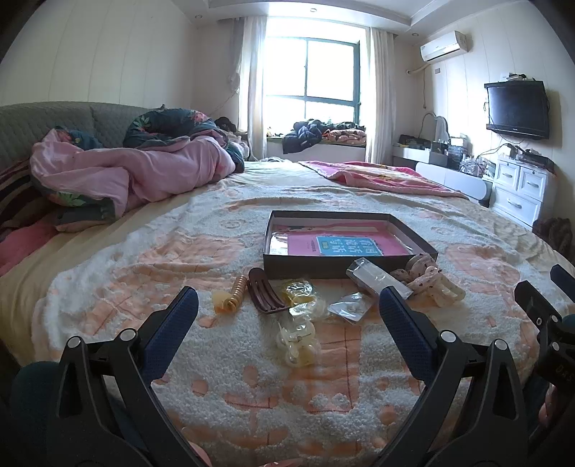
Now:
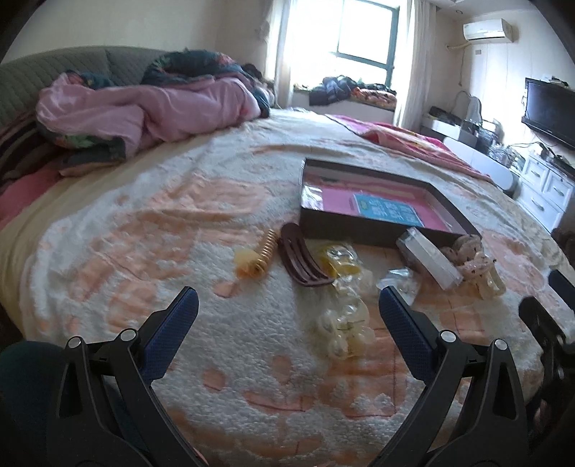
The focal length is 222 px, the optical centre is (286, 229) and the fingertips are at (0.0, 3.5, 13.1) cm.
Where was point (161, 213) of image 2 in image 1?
[152, 267]
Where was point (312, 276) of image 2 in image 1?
[273, 307]
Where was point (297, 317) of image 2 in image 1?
[261, 337]
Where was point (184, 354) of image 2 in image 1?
[176, 369]
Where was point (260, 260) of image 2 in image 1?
[232, 298]
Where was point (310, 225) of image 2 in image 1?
[273, 269]
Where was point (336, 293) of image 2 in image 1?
[292, 318]
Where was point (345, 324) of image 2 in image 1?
[295, 338]
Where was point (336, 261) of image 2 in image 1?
[293, 294]
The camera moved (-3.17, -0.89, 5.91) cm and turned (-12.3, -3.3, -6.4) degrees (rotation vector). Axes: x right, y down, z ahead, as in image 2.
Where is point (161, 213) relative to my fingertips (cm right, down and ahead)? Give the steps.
Match in image 1: (152, 267)
Lens distortion: too large to triangulate
Estimated depth ≈ 27.0 cm
Right of the camera ≈ -17.3 cm
Down from the camera ≈ -2.2 cm
From the fingertips = (right, down, depth) − fingertips = (-17.3, -2.2, 27.0) − (0.0, 3.5, 13.1) = (-17.3, -5.7, 13.9) cm
Between the fingers? no
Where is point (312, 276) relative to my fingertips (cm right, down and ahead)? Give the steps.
Match in image 1: (273, 307)
Lens distortion: too large to triangulate
Estimated depth ≈ 19.3 cm
Right of the camera = (x − centre x) × depth ÷ focal length = (312 − 286) × 19.3 ÷ 222 = 2.3 cm
Down from the camera = (y − centre y) × depth ÷ focal length = (276 − 229) × 19.3 ÷ 222 = 4.1 cm
From the fingertips = (right, down, depth) − fingertips = (2.3, 4.1, 19.3) − (0.0, 3.5, 13.1) = (2.3, 0.6, 6.2) cm
Between the fingers? no
